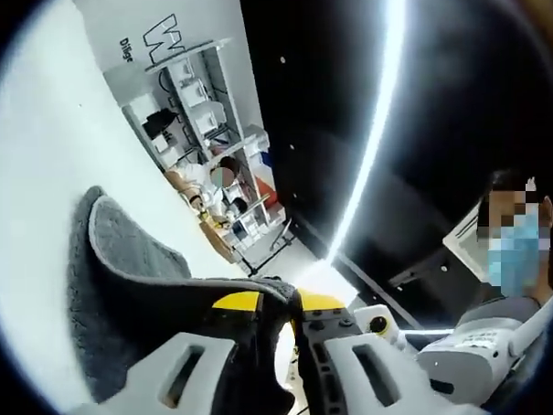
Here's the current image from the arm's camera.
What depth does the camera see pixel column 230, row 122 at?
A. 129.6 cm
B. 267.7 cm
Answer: B. 267.7 cm
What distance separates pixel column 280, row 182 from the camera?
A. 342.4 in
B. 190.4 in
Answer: B. 190.4 in
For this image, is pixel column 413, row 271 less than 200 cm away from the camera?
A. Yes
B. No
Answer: B. No
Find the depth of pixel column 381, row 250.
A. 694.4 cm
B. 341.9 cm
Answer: B. 341.9 cm
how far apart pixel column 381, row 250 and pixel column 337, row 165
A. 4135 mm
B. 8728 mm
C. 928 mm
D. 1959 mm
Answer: D. 1959 mm
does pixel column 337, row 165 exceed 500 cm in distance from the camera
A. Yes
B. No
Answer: B. No
